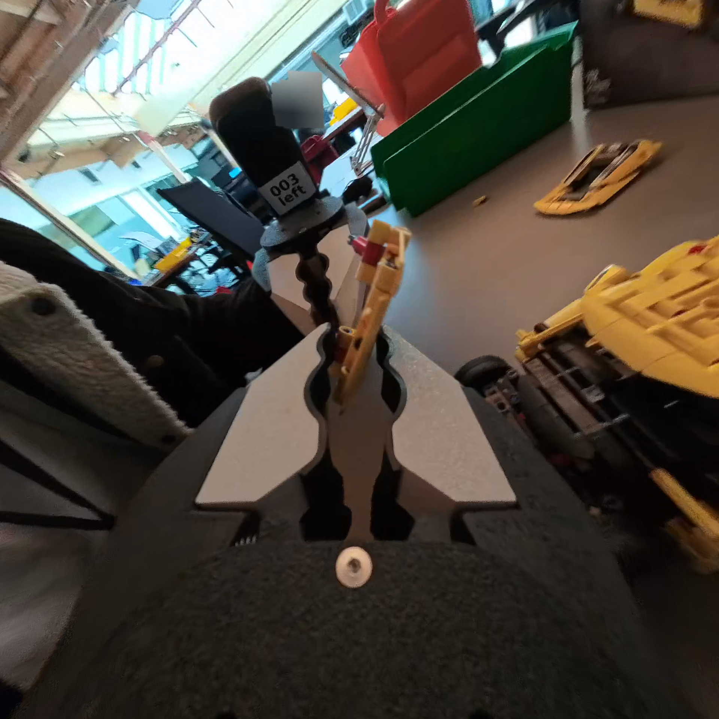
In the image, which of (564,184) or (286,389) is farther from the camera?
(564,184)

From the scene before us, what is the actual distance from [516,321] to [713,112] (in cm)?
29.7

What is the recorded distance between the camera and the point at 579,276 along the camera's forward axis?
0.815 ft

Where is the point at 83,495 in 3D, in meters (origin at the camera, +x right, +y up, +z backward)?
(-0.228, -0.113, -0.249)

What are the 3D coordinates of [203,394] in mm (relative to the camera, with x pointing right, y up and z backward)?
(-182, -41, -352)

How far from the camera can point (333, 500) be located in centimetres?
23.2

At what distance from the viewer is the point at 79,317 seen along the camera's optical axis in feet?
0.741

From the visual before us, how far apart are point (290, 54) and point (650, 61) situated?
6.521 meters

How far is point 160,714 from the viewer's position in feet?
0.120

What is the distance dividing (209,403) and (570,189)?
468 mm

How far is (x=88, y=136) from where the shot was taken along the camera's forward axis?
467.3 centimetres

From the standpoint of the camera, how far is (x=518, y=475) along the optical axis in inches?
2.69

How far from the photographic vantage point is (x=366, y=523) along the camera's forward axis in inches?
8.18

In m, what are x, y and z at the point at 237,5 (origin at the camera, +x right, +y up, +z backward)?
(-1.770, 5.143, -4.381)

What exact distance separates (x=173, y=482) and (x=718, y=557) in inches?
6.89

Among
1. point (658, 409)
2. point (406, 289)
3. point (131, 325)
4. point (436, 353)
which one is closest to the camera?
point (658, 409)

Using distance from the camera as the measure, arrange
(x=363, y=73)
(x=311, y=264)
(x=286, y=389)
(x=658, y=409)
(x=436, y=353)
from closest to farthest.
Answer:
(x=286, y=389)
(x=658, y=409)
(x=311, y=264)
(x=436, y=353)
(x=363, y=73)

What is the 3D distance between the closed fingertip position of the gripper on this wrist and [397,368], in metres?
0.053

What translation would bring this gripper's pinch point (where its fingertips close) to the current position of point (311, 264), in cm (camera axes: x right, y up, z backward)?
(-3.6, 5.7, -7.8)

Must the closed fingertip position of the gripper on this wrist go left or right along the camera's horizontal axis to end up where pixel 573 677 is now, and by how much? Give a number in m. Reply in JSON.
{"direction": "right", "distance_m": 0.029}

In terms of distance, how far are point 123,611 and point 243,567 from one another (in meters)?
0.019

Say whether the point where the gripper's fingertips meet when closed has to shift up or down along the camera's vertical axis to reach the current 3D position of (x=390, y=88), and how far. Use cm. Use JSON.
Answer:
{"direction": "up", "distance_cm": 74.4}

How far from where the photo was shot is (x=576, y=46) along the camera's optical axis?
0.595 meters

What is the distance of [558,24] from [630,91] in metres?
0.805

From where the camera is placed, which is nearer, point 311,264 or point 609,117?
point 311,264

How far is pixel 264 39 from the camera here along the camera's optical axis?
462.9 cm

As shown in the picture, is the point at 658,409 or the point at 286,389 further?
the point at 658,409
